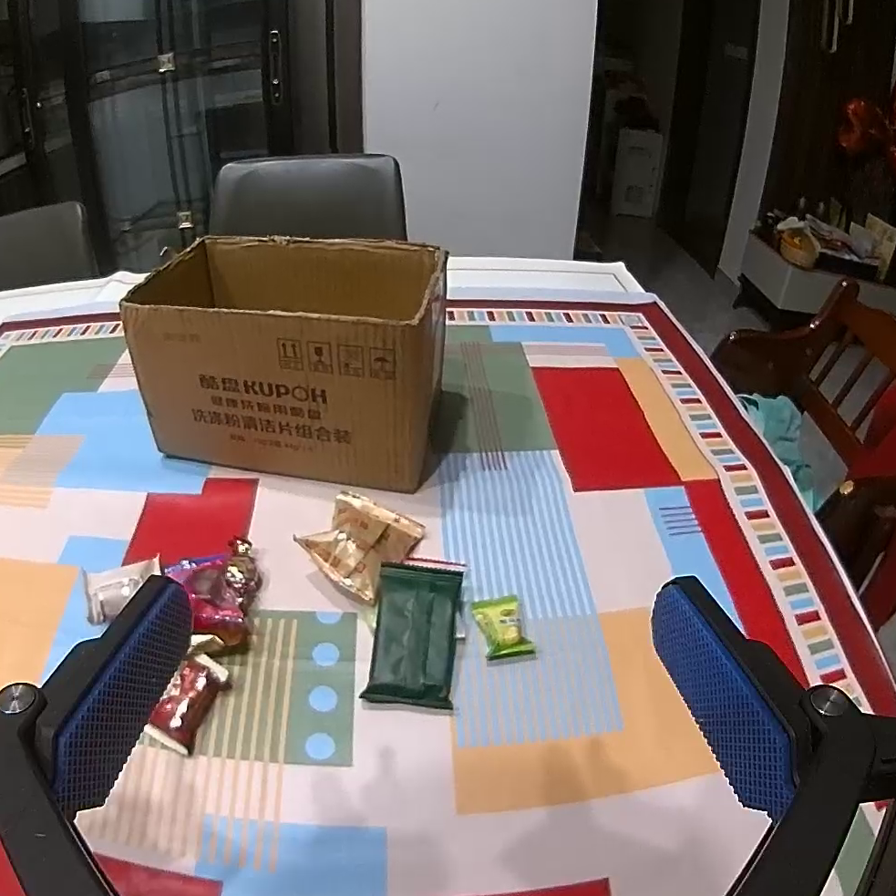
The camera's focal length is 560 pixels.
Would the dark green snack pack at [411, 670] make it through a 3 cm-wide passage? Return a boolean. False
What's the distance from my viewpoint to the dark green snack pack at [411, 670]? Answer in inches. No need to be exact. The dark green snack pack at [411, 670] appears at a camera distance of 12 in.
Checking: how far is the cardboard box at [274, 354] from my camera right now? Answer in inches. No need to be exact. In camera coordinates, the cardboard box at [274, 354] has a depth of 15 in.
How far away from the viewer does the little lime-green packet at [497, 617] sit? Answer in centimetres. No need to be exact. In camera coordinates, the little lime-green packet at [497, 617] has a depth of 34 cm.
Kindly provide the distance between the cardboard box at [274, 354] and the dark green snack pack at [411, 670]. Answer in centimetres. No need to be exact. From the cardboard box at [274, 354] to the dark green snack pack at [411, 670] it is 22 cm.
